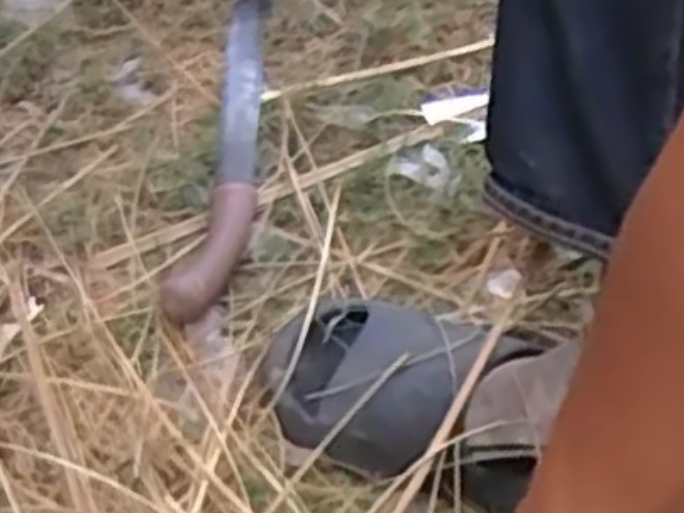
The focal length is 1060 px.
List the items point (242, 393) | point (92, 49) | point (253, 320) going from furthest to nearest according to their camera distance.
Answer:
point (92, 49)
point (253, 320)
point (242, 393)

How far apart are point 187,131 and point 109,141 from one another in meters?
0.066

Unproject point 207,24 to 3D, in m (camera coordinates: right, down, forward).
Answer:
(-0.123, -0.213, 0.955)

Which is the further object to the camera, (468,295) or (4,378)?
(468,295)

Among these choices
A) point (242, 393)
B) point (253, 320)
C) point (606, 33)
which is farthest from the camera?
point (253, 320)

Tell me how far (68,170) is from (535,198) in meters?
0.399

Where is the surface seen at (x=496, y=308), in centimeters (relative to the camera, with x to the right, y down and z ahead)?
(10.7, 3.6, 78.6)

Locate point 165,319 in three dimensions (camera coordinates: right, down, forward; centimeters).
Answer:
(-12.5, 4.4, 74.3)

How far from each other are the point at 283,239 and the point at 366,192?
7.8 centimetres

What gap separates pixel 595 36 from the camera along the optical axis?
23.06 inches

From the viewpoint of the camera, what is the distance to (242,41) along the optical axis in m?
0.943

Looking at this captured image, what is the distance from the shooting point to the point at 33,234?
0.778m

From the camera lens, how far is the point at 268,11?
95.5 centimetres

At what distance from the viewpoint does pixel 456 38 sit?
95.7 cm

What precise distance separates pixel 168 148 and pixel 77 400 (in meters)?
0.239

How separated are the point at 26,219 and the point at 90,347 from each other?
0.369ft

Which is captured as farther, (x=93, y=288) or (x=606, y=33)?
(x=93, y=288)

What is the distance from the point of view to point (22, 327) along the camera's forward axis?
714 millimetres

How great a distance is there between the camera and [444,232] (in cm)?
79.9

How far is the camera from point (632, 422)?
16.97 inches

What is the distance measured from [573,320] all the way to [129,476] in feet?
1.069

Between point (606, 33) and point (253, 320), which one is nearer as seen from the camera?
point (606, 33)

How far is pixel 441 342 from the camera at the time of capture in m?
0.708
